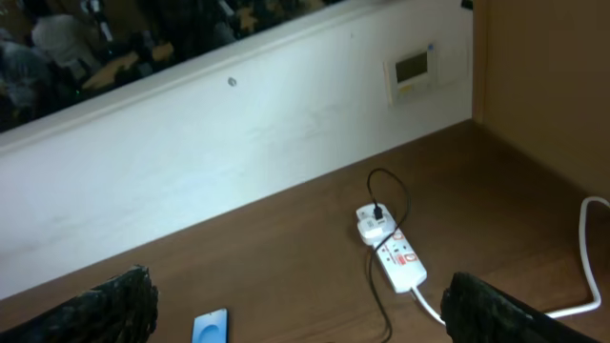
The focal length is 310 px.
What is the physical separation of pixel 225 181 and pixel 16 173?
17.43 inches

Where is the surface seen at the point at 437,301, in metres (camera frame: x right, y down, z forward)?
(0.231, 0.223, 0.524)

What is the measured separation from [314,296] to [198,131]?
43.7 centimetres

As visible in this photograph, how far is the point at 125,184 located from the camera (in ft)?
2.426

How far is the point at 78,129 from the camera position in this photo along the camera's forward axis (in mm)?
643

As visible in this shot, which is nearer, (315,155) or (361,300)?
(361,300)

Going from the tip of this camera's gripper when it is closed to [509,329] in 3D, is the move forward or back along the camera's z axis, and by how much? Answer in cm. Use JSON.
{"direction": "back", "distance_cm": 2.8}

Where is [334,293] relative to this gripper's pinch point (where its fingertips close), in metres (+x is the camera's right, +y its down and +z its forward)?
(0.061, 0.200, 0.494)

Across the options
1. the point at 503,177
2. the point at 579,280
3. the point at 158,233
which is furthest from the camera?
the point at 158,233

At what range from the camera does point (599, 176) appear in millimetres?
553

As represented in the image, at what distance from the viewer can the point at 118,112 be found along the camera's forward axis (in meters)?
0.643

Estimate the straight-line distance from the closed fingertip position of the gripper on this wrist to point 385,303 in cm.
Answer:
51.7

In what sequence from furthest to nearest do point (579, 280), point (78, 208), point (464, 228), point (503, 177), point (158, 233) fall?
point (158, 233), point (78, 208), point (503, 177), point (464, 228), point (579, 280)

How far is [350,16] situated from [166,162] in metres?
0.527

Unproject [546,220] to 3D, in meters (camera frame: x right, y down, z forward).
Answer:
(0.460, 0.094, 0.577)

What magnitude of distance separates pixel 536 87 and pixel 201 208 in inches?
32.07

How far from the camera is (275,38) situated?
63.5 cm

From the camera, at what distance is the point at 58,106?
64.1 centimetres

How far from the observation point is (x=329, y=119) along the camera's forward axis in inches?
30.20

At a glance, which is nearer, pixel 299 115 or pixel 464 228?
pixel 464 228

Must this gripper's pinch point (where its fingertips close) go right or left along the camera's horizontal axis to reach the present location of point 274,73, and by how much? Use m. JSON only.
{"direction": "left", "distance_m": 0.061}

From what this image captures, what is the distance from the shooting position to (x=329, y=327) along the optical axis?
54.3 centimetres

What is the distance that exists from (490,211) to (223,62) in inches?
24.63

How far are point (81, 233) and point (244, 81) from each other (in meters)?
0.581

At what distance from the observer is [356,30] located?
66.0 centimetres

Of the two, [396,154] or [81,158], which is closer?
[81,158]

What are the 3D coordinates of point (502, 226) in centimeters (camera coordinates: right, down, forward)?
(38.8, 10.8, 59.4)
